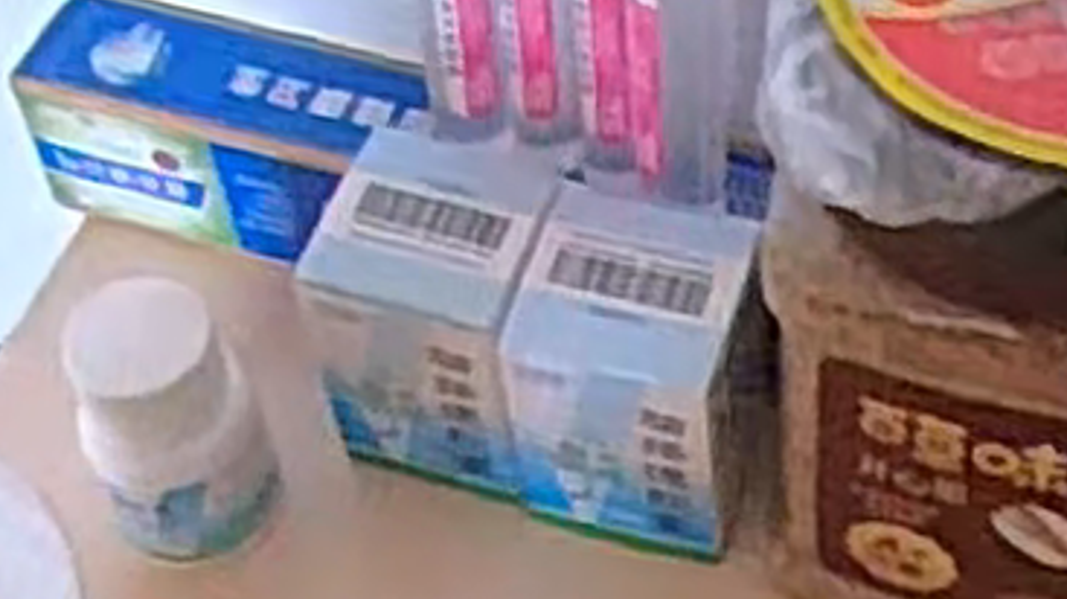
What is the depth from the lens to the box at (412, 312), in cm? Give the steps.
Edges: (443, 137), (398, 468)
Physical size across the line of sight ≈ 7.5 cm
Size in the image = √((443 - 398)² + (468 - 137)²) = 334 px
Focal length ≈ 2110 px
Distance = focal length × physical size / size in the image = 2110 × 7.5 / 334 = 47.4 cm
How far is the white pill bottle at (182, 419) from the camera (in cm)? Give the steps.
Edges: (102, 284), (227, 554)
Physical size across the line of sight ≈ 6.4 cm
Size in the image = √((227 - 102)² + (554 - 284)²) = 298 px
Distance = focal length × physical size / size in the image = 2110 × 6.4 / 298 = 45.3 cm
